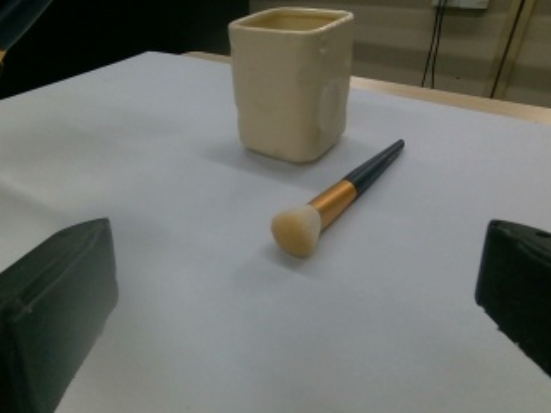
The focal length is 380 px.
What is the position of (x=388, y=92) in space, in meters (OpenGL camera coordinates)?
(0.152, 0.155, -0.510)

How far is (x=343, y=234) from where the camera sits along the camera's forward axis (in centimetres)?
24.9

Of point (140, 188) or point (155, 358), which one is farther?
point (140, 188)

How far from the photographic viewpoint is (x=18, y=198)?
11.62 inches

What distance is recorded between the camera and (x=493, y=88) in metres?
1.36

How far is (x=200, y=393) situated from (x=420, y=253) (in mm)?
150

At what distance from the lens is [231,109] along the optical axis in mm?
427

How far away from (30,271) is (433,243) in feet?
0.74

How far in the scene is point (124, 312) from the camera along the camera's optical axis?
0.20m

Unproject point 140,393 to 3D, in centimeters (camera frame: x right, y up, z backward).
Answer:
(-6.1, -8.5, -16.7)

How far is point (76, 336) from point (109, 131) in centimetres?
36.5

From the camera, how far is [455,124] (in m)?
0.38

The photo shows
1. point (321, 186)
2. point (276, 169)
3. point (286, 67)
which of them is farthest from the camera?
point (276, 169)

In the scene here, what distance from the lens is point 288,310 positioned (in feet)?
0.66

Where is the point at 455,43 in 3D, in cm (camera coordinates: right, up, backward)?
(63.4, 57.5, -133.7)

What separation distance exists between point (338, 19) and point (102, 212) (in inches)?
8.96

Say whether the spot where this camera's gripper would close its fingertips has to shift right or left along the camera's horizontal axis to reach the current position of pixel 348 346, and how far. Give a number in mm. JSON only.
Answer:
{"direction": "right", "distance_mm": 31}

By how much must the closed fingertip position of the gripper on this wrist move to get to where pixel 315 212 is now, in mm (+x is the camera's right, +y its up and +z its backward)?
(20, 3, -121)

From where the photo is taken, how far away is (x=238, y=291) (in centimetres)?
21.3

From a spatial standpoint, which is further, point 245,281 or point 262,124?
point 262,124

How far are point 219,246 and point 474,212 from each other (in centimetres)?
17.6

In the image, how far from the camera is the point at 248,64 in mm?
286

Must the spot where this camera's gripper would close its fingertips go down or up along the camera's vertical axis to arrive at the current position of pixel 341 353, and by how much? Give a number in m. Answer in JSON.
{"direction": "down", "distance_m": 0.064}

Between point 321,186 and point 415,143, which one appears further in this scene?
point 415,143

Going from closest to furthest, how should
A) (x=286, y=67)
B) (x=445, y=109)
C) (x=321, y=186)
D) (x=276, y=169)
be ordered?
(x=286, y=67) < (x=321, y=186) < (x=276, y=169) < (x=445, y=109)

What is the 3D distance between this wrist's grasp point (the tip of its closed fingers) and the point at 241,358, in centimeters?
9.7

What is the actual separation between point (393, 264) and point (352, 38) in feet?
0.60
